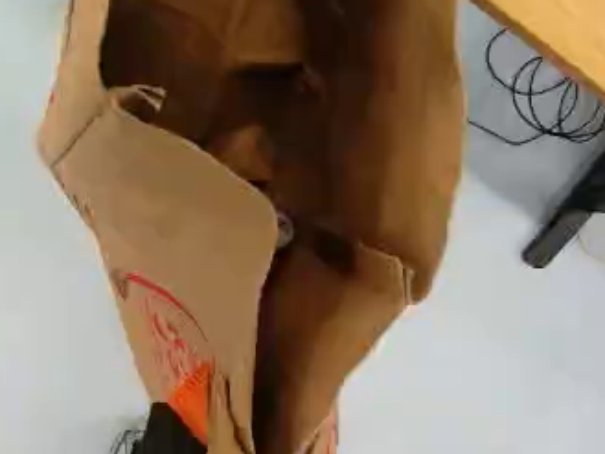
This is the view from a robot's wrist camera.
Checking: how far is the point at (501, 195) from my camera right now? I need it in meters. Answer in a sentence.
It's about 1.46 m away.
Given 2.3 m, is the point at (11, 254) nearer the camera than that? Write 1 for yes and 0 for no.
1
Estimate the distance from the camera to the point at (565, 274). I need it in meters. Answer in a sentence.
The point at (565, 274) sits about 1.49 m away.
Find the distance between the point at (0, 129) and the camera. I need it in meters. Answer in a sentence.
The depth is 1.18 m.
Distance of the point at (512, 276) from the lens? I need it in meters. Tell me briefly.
Approximately 1.46 m.
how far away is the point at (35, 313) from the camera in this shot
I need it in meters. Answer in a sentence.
The camera is 1.18 m from the point at (35, 313).
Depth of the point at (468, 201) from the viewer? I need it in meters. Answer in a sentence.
That's 1.42 m.
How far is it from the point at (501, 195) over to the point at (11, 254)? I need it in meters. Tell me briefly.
About 1.46 m, straight-line.
